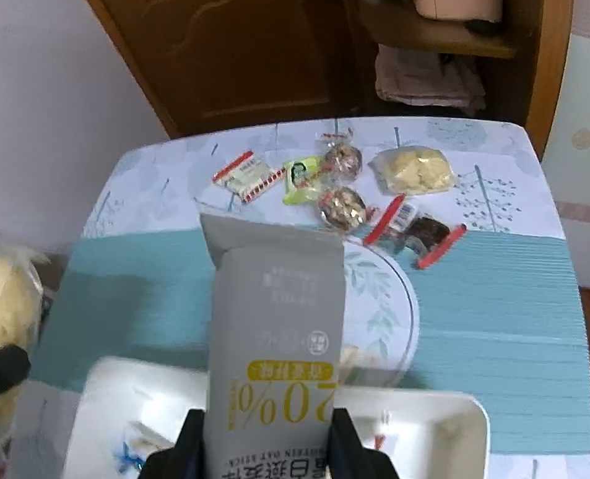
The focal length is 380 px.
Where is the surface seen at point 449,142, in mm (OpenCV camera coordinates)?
(206, -138, 470)

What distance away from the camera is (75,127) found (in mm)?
1092

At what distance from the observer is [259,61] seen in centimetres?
129.0

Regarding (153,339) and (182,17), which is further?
(182,17)

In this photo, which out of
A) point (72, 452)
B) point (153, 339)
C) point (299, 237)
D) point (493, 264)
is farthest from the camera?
point (153, 339)

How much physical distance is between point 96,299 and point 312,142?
360mm

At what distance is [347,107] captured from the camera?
4.643 feet

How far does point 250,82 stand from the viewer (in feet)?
4.519

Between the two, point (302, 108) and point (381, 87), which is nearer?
point (381, 87)

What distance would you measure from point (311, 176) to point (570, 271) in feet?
1.042

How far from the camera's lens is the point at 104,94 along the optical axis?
47.77 inches

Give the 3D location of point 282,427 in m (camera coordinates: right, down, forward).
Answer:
(-0.003, 0.049, 0.091)

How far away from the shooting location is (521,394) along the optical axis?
0.270 meters

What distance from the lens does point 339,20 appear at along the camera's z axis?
3.644 ft

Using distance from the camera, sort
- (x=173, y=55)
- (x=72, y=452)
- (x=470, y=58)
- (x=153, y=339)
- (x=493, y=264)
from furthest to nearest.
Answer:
(x=173, y=55) → (x=470, y=58) → (x=153, y=339) → (x=493, y=264) → (x=72, y=452)

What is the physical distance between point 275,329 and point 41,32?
4.377 feet

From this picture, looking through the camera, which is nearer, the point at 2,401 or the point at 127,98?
the point at 2,401

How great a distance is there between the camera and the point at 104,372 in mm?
283

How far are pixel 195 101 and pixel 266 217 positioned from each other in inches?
48.19

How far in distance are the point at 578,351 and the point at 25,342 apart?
423mm

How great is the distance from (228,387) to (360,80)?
1.391 metres

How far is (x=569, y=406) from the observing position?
250 mm

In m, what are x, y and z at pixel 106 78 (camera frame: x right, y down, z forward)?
(-0.674, -0.642, 1.210)
